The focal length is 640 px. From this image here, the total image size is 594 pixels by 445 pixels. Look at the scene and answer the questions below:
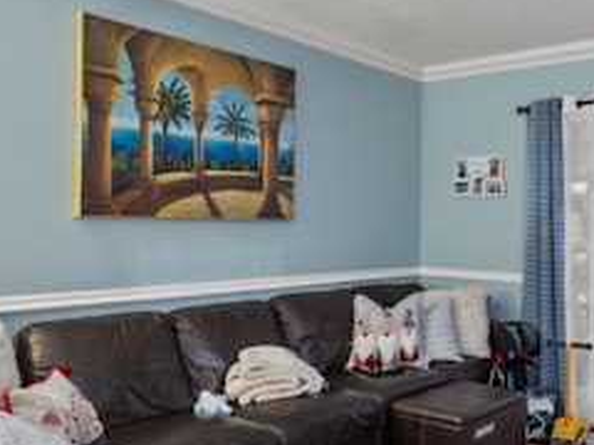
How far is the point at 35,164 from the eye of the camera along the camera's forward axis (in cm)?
319

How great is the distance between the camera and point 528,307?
4.02 m

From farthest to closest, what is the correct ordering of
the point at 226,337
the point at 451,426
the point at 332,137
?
the point at 332,137, the point at 226,337, the point at 451,426

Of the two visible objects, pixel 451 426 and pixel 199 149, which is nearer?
pixel 451 426

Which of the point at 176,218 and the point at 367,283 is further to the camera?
the point at 367,283

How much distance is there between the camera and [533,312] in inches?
157

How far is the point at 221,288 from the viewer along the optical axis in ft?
12.4

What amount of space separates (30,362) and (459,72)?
3229 millimetres

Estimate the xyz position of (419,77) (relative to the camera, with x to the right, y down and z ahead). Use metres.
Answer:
(0.95, -1.10, 4.81)

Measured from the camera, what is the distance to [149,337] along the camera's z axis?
10.5 feet

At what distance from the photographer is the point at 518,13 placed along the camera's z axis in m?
3.46

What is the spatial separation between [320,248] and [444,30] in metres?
1.59

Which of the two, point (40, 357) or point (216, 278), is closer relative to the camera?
point (40, 357)

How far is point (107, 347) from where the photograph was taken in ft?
10.0

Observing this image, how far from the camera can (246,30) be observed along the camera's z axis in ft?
12.6

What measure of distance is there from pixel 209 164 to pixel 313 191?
0.76 m

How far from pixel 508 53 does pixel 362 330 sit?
7.02ft

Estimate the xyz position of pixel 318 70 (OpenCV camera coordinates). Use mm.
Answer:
(177, -970, 4202)

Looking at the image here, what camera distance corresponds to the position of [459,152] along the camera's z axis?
460 cm

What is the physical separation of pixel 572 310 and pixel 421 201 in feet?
4.93

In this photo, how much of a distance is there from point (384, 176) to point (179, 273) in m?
1.66

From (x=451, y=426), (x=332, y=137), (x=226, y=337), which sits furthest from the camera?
(x=332, y=137)

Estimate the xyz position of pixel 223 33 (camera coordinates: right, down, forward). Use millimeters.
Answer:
(-344, -1036, 3756)
